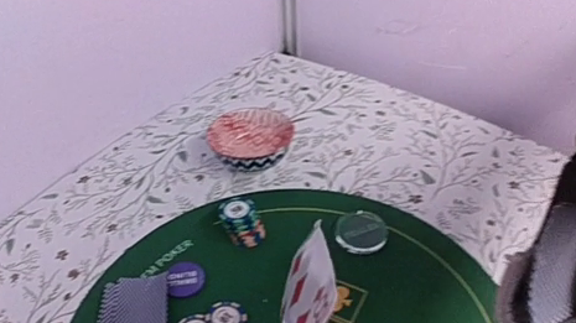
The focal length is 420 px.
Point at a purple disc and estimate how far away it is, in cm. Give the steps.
Position in the image: (185, 275)
Edge pixels: (167, 279), (205, 279)
Size in the image = 205 - 167 = 38 px
True size ~ 4.2 cm
Distance from the camera = focal length * true size / size in the image = 420 * 4.2 / 38 = 46.4 cm
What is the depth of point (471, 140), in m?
0.62
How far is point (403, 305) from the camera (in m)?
0.41
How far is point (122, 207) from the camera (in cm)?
53.7
